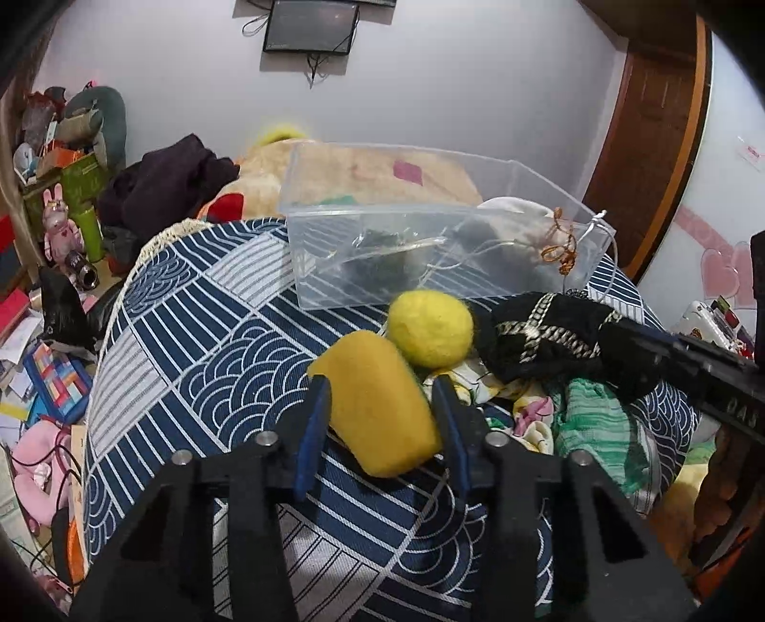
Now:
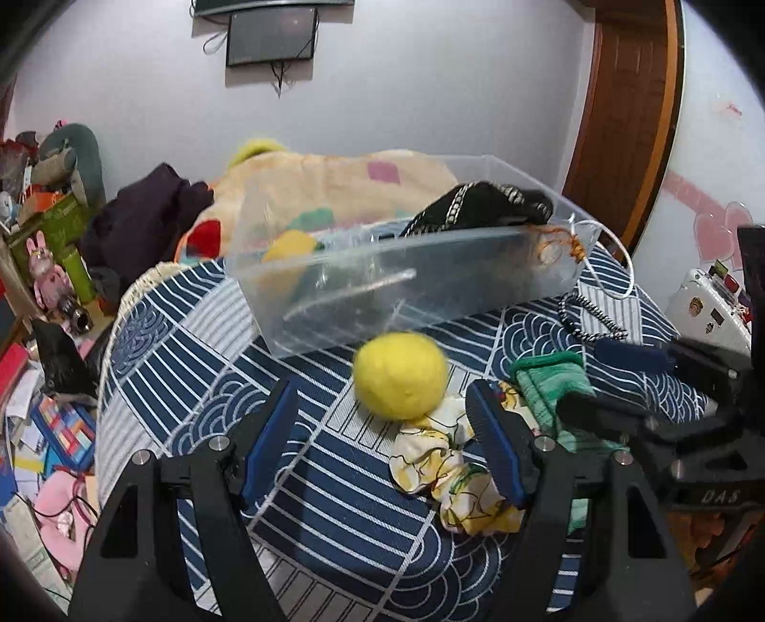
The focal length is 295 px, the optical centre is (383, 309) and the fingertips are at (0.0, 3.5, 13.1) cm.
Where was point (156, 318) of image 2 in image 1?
[179, 266]
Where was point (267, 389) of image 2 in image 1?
[292, 337]
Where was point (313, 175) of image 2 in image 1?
[341, 164]
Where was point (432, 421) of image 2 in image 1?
[457, 376]
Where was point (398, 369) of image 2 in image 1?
[434, 318]
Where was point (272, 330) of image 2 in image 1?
[302, 283]
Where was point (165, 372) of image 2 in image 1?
[183, 315]
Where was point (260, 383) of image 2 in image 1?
[284, 330]
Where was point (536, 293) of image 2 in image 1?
[549, 286]
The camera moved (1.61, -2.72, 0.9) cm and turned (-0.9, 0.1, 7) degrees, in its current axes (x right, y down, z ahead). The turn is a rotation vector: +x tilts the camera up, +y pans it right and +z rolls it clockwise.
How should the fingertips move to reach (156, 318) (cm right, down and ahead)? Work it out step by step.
Match in image 1: (179, 266)
Lens distortion: too large to triangulate
Estimated depth ≈ 19.9 cm
Right of the camera ≈ -19.7 cm
Down from the camera ≈ 0.8 cm
Offset = (right, down, depth) - fingertips = (-19.7, 0.8, 19.9) - (0.0, 3.5, 13.1) = (-19.7, -2.7, 6.8) cm
Is that point where the fingertips would close? no
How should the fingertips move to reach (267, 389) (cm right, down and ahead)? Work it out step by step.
Match in image 1: (292, 337)
Lens distortion: too large to triangulate
Estimated depth ≈ 16.3 cm
Right of the camera ≈ -7.0 cm
Down from the camera ≈ 4.8 cm
Offset = (right, down, depth) - fingertips = (-7.0, 4.8, 16.3) - (0.0, 3.5, 13.1) = (-7.0, 1.3, 3.2) cm
Is that point where the fingertips would close? no
